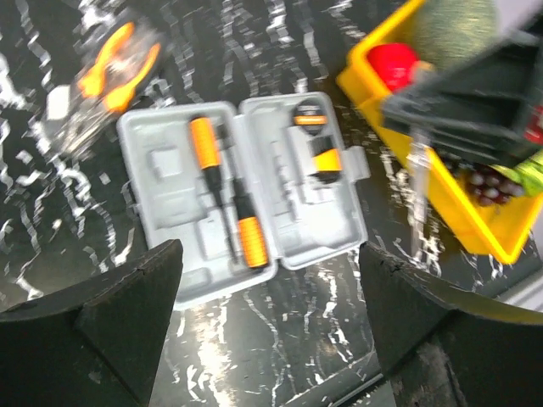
Q1. Should the TCP slide left or right to align with the screwdriver at pixel (208, 154)?
A1. left

Q2. Should the TCP slide left or right to align with the case at pixel (311, 225)?
A2. right

Q3. Determine the axial distance between the fingertips and the case at pixel (311, 225).
A3. around 16.4 cm

Q4. I'd like the distance from the camera to the screwdriver at pixel (208, 154).
A4. around 34.9 cm

